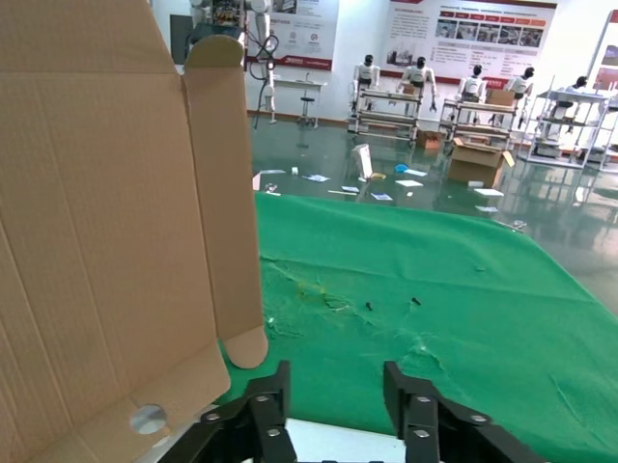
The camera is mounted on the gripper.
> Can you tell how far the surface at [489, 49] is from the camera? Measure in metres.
Roughly 5.751 m from the viewpoint.
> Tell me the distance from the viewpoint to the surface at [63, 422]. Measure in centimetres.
Looks like 24.3 cm.
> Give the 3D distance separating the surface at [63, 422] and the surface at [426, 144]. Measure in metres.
About 6.375 m.
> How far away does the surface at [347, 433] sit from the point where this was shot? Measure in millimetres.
Somewhere near 300 mm.
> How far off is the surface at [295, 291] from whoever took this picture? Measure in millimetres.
Depth: 493 mm.
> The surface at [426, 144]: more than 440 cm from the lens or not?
yes
